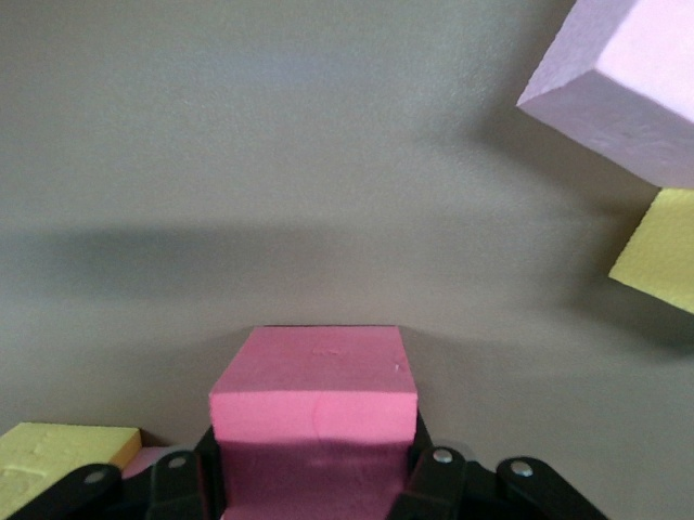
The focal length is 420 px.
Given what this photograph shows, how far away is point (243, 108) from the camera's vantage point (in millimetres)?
160

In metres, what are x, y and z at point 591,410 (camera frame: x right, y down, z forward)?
(0.102, 0.063, 0.176)

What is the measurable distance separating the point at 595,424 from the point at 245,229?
169mm

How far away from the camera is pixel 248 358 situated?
14.0 centimetres

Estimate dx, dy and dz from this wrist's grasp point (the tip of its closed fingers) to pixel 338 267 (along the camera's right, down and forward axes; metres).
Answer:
(0.006, -0.058, 0.007)

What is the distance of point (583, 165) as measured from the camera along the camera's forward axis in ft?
0.512

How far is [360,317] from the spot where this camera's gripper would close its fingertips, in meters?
0.041

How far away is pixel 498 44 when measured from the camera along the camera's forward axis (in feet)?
0.491

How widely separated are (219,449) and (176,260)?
8.3 cm

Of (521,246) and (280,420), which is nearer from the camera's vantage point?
(280,420)

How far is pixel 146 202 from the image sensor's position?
17.0 cm

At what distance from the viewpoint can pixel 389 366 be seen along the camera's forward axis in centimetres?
13.1

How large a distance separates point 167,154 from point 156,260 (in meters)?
0.044

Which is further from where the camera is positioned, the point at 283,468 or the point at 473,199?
the point at 473,199

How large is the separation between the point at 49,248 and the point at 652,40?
21.8 cm

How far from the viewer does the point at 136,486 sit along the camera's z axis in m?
0.108

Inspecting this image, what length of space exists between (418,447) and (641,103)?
0.107m

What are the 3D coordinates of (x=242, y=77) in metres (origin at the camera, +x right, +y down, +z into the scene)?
(-0.041, -0.070, 0.158)

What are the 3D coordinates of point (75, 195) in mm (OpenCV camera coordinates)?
(-113, -27, 171)

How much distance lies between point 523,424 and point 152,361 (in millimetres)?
164

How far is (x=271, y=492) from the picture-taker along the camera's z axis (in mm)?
121

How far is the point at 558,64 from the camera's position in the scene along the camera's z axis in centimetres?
12.6

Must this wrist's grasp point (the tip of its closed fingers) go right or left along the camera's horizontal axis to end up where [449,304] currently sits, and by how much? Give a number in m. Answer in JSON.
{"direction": "right", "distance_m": 0.051}

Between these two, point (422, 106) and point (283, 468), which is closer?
point (283, 468)

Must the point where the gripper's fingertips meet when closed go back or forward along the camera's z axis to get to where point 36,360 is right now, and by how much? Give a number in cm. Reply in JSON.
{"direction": "forward", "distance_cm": 2.5}
